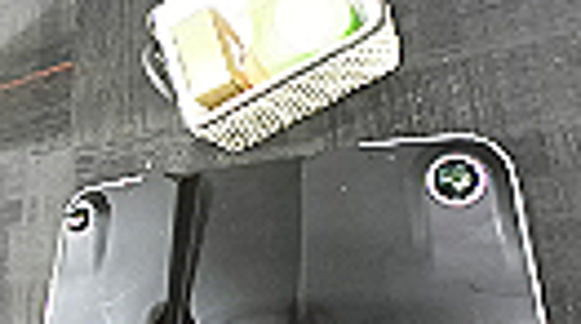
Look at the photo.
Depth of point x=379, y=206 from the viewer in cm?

Roughly 43.4 cm.

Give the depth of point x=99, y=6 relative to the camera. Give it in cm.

Roughly 108.4 cm.

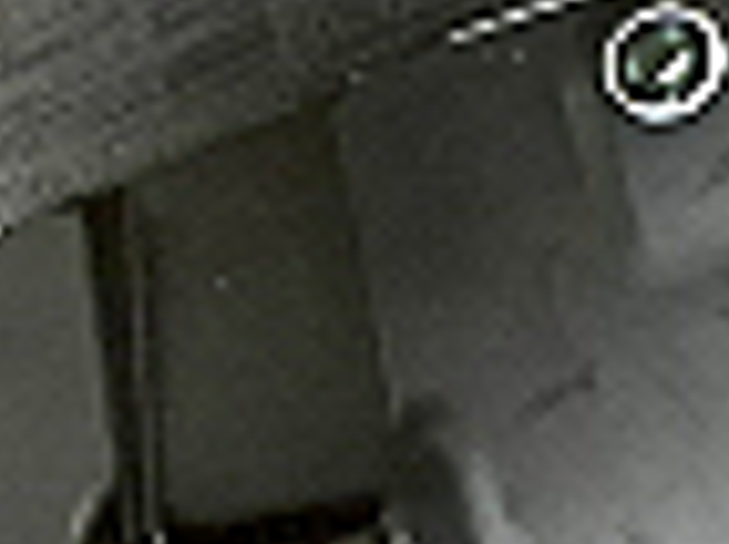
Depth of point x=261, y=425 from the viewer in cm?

Roughly 53.4 cm.

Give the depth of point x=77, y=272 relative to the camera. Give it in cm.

Roughly 57.7 cm.

